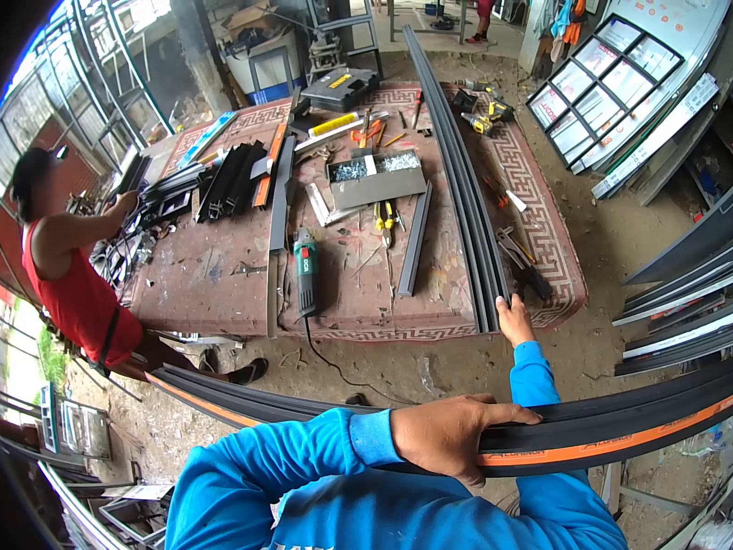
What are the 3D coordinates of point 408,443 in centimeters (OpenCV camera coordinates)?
(3.4, 15.2, 22.0)

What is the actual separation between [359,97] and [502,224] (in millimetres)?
875

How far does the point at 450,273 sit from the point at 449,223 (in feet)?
0.580

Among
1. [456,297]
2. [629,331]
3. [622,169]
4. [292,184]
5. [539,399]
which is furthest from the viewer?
[622,169]

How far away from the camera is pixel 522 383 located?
432 mm

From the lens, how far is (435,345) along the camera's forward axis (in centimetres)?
140.9

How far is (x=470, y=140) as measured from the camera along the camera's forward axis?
38.16 inches

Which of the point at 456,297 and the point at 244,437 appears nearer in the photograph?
the point at 244,437

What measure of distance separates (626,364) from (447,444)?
180.4cm

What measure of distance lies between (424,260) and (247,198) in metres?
0.673

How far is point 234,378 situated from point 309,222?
0.997m

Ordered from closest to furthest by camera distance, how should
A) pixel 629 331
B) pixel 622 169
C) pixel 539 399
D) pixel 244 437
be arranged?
pixel 244 437 → pixel 539 399 → pixel 629 331 → pixel 622 169

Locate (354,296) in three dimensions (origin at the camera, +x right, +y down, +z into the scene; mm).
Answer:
(-34, 58, 771)

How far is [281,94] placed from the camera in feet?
7.484

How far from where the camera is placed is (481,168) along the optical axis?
35.65 inches

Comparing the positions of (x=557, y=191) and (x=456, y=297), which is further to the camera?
(x=557, y=191)

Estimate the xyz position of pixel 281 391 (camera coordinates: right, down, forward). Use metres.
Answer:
(-0.483, 0.637, 1.419)

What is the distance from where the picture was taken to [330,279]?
795 mm

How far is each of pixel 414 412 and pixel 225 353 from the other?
1633 mm

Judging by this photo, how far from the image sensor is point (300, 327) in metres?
0.773

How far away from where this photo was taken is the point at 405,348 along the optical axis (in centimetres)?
142.4

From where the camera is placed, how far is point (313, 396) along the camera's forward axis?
54.20 inches

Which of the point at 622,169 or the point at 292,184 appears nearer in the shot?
the point at 292,184
